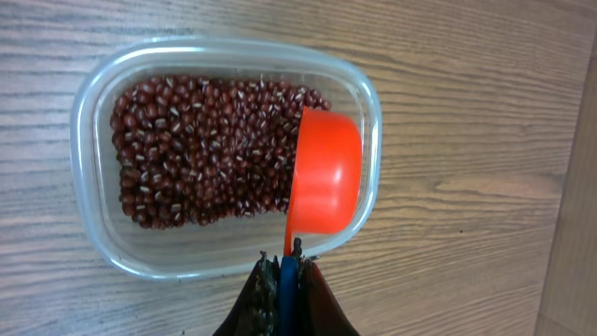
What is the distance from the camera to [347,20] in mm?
243

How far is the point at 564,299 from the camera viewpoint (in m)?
0.44

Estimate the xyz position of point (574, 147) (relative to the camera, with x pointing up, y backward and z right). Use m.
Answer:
(0.026, -0.415, 0.384)

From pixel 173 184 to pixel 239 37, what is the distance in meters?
0.11

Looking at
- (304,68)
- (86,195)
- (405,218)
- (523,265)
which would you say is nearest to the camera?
(86,195)

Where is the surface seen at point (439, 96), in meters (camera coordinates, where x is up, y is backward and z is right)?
(0.069, -0.299, 0.142)

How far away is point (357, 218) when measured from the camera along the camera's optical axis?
0.620 ft

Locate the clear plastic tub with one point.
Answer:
(91, 104)

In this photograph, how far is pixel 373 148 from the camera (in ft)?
0.61

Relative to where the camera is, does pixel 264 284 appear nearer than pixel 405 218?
Yes

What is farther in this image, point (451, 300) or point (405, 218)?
point (451, 300)

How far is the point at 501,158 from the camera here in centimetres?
35.7

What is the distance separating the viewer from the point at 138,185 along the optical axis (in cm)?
16.8

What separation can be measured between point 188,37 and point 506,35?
0.33 m

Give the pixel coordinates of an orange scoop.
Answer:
(326, 173)

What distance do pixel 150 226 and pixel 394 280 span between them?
0.832ft

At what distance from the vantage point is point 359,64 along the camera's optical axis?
0.836ft

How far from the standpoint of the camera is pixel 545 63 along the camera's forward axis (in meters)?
0.36

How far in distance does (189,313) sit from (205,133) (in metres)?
0.15
